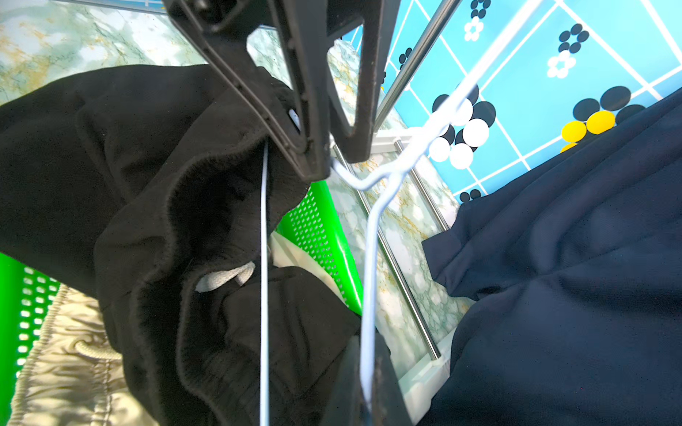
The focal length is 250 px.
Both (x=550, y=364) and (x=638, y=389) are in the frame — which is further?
(x=550, y=364)

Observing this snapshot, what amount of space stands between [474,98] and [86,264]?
2.022 ft

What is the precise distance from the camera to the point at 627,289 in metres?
0.181

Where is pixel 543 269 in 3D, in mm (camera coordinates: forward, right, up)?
(265, 231, -60)

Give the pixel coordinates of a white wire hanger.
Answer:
(371, 243)

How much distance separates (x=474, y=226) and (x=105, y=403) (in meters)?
0.514

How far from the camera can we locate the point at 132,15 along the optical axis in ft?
1.446

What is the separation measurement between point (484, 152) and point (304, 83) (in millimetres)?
530

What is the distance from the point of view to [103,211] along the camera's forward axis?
0.728ft

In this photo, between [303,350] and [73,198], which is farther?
[73,198]

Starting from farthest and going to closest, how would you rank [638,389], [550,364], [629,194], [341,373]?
[629,194]
[550,364]
[638,389]
[341,373]

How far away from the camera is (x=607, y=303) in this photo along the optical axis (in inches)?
7.56

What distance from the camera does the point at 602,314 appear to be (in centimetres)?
19.0

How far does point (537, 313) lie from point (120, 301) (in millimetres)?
357

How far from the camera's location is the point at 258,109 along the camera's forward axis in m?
0.111

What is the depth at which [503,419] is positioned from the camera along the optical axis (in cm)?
20.5

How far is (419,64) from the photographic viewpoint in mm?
368

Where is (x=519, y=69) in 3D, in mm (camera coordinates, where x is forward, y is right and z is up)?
(423, 325, 244)
